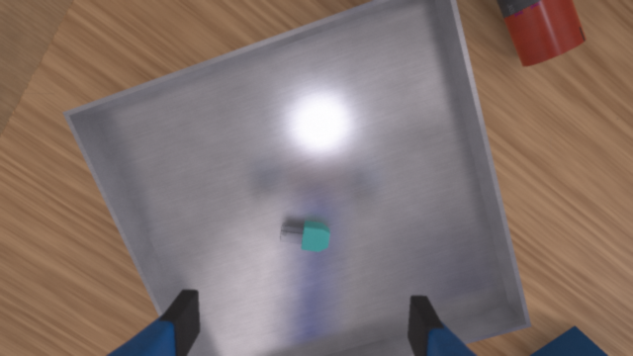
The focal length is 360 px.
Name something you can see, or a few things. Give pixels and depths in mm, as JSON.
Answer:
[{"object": "tray", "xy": [330, 155], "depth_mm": 242}, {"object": "battery", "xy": [542, 28], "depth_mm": 196}, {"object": "plug", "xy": [307, 235], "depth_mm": 239}]

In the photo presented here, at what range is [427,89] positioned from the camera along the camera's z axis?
0.758 feet

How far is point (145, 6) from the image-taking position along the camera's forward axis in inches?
8.91

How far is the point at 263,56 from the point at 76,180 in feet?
0.516

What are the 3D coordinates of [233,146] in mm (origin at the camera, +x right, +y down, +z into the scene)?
(-55, -21, 242)

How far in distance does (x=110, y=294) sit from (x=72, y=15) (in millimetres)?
195

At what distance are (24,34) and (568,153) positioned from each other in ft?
4.524

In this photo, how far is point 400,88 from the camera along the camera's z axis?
0.231 meters

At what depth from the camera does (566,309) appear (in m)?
0.266

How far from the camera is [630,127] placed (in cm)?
23.7

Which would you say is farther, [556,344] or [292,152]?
[556,344]

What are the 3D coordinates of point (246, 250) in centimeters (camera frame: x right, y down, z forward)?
(-5.0, 5.2, 25.8)

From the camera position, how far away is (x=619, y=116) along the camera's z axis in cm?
23.6

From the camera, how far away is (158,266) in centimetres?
25.7

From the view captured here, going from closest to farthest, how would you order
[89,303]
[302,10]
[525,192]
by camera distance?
1. [302,10]
2. [525,192]
3. [89,303]

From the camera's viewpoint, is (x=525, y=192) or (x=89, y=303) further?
(x=89, y=303)

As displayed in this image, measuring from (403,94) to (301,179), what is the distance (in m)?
0.087

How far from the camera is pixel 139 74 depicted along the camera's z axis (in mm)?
235
